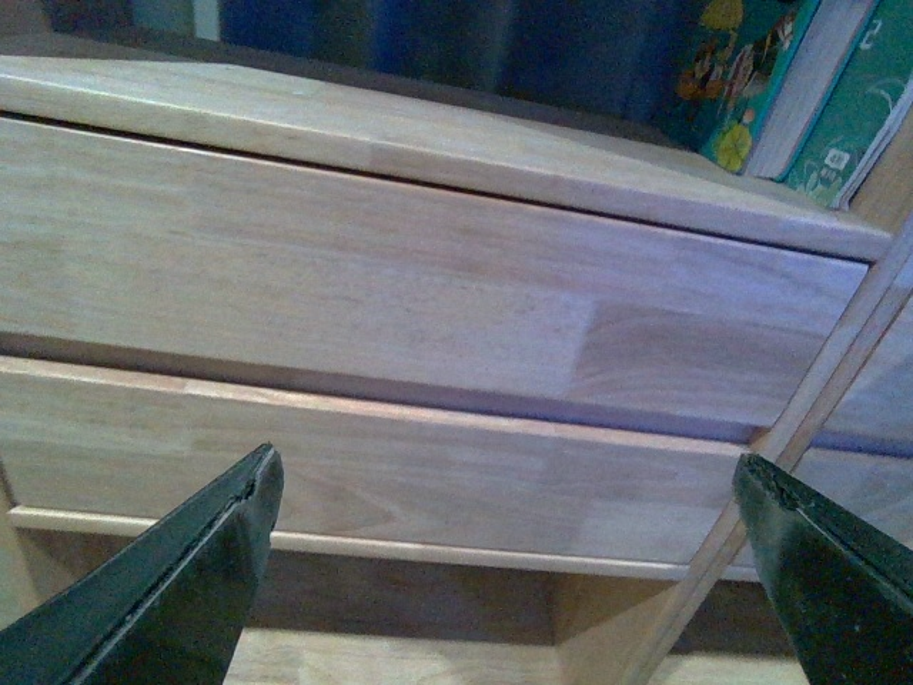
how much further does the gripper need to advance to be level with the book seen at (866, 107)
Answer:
~30.9 cm.
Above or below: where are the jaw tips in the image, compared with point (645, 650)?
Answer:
Above.
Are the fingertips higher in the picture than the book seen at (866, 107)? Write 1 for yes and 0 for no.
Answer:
0.
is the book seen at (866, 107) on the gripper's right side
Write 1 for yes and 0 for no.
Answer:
1
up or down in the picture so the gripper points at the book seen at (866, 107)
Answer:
Up.
